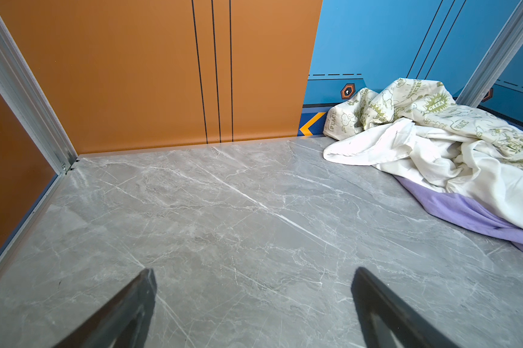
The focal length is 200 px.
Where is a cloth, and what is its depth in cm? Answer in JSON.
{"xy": [454, 208], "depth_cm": 37.5}
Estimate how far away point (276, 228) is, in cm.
35.8
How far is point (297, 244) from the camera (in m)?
0.34
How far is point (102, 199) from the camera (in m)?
0.39
